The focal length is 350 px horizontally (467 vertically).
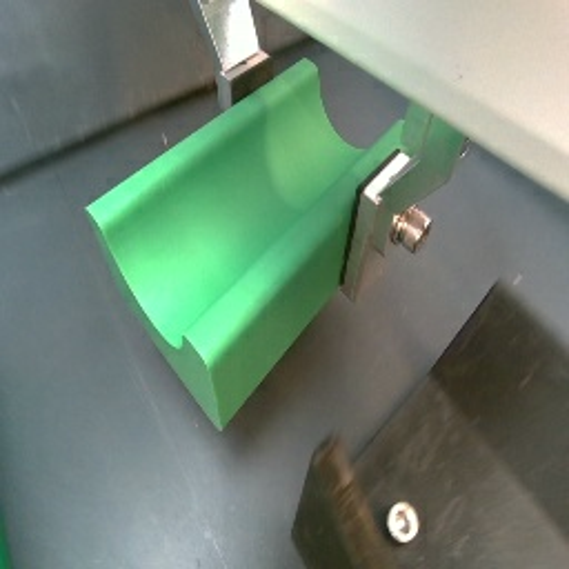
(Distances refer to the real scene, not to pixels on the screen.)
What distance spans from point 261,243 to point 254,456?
64 mm

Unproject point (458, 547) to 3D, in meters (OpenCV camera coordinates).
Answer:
(0.064, 0.069, 0.121)

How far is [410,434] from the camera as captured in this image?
13.8 cm

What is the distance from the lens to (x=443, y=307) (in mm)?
175

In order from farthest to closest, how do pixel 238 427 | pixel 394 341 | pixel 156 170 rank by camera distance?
pixel 394 341 > pixel 238 427 > pixel 156 170

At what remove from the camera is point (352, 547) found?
0.229 feet

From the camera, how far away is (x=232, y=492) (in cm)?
13.4

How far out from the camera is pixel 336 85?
0.864 ft

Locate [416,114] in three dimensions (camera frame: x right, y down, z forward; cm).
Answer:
(4.0, -3.8, 10.0)

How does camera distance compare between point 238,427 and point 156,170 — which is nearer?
point 156,170

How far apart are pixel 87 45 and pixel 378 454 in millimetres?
237

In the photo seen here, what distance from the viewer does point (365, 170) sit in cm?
12.3

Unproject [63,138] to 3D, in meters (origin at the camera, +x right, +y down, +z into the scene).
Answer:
(-0.132, -0.068, 0.212)

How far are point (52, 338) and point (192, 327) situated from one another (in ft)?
0.35

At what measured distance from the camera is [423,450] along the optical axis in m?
0.14

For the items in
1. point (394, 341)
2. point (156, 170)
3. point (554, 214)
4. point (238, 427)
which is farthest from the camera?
point (554, 214)

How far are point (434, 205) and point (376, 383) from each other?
10.0 cm

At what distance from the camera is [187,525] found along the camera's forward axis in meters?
0.13

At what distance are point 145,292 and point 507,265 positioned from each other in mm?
185

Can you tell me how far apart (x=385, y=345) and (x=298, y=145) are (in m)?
0.08

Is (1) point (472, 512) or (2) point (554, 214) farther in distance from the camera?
(2) point (554, 214)

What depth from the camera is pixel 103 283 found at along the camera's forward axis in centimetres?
17.6

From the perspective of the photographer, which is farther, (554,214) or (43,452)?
(554,214)
